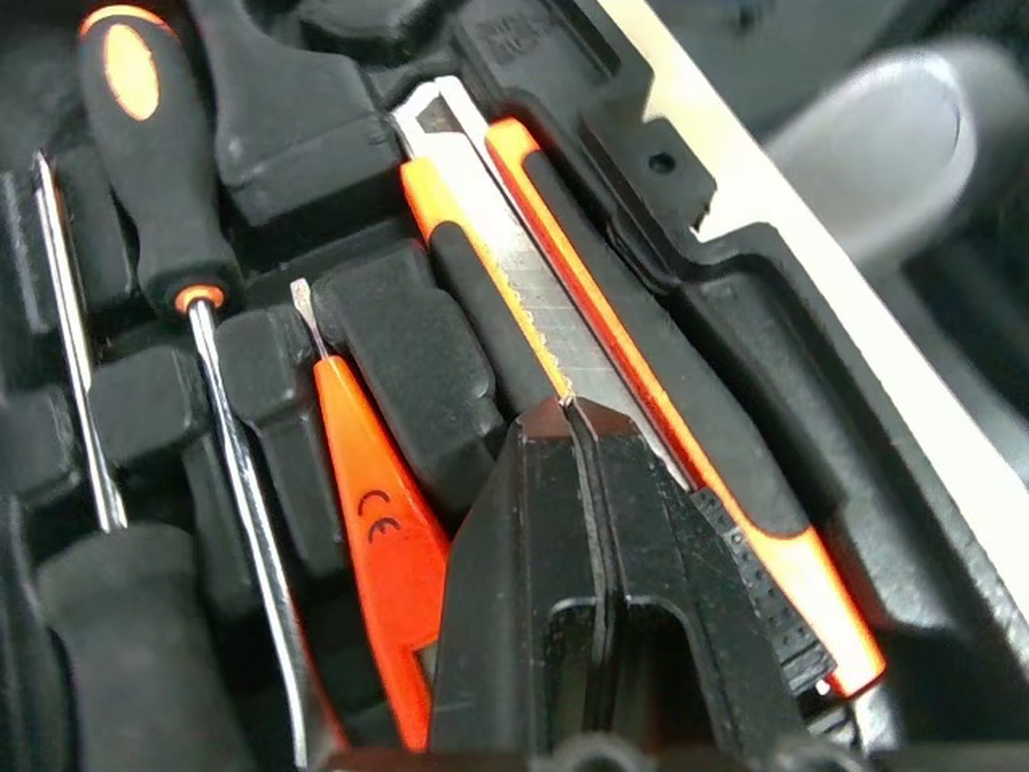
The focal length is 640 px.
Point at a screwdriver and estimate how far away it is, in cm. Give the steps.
Location: (394, 534)
Endpoints: (344, 518), (423, 500)
Size in the image = sqrt((423 - 344)**2 + (518 - 500)**2) = 81 px
Actual size ~ 1.3 cm
Depth = focal length * actual size / size in the image = 640 * 1.3 / 81 = 10.3 cm
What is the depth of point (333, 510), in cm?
10.3
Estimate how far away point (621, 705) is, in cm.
6.5
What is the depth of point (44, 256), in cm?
12.7
